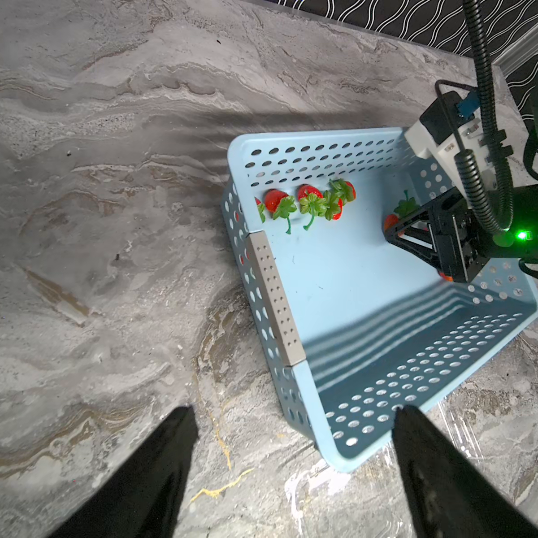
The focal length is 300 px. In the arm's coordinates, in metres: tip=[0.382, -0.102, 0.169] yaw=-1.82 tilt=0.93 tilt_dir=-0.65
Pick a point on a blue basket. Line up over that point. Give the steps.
Blue basket: at (399, 333)
Spot straight below the gripper: (204, 398)
Gap right in the image ≈ 0.203 m
Gap up in the image ≈ 0.055 m
Image right, in the arm's axes = (cos(yaw), sin(yaw)) = (cos(-1.82), sin(-1.82)) = (-0.247, -0.969)
Image up, in the arm's axes = (-sin(yaw), cos(yaw)) = (0.969, -0.247)
Move = gap right × image right + gap up × image up = 0.203 × (-0.247, -0.969) + 0.055 × (0.969, -0.247) = (0.003, -0.210) m
Target = tip + move = (0.382, -0.102) + (0.003, -0.210) = (0.385, -0.312) m
Length of the move = √(0.003² + (-0.210)²) = 0.210 m
Lined up already (within 0.02 m)? 0.210 ≥ 0.02, so no
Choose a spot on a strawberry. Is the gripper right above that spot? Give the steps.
Strawberry: at (309, 195)
Spot straight below the gripper: (204, 398)
Gap right in the image ≈ 0.081 m
Gap up in the image ≈ 0.173 m
Image right, in the arm's axes = (cos(yaw), sin(yaw)) = (cos(-1.82), sin(-1.82)) = (-0.247, -0.969)
Image up, in the arm's axes = (-sin(yaw), cos(yaw)) = (0.969, -0.247)
Move = gap right × image right + gap up × image up = 0.081 × (-0.247, -0.969) + 0.173 × (0.969, -0.247) = (0.148, -0.121) m
Target = tip + move = (0.382, -0.102) + (0.148, -0.121) = (0.530, -0.223) m
Length of the move = √(0.148² + (-0.121)²) = 0.191 m
Lined up (within 0.02 m)? 0.191 ≥ 0.02, so no
